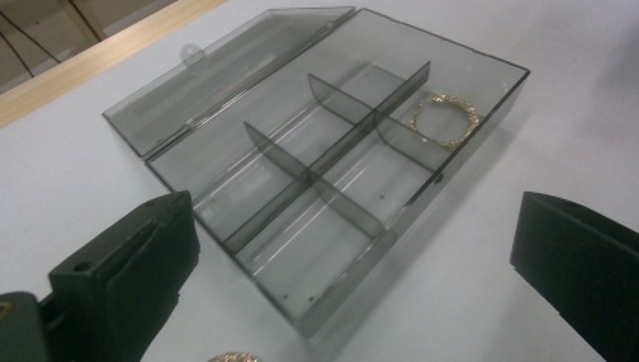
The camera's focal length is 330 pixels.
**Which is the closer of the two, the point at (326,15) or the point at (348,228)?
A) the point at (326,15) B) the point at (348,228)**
B

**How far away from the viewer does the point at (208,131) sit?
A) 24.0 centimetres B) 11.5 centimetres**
A

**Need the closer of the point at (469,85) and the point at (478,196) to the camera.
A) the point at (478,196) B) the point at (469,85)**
A

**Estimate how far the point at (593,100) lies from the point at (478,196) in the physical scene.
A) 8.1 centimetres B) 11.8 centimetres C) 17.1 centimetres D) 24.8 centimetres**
B

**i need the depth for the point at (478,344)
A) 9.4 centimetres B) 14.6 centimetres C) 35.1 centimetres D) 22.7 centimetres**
B

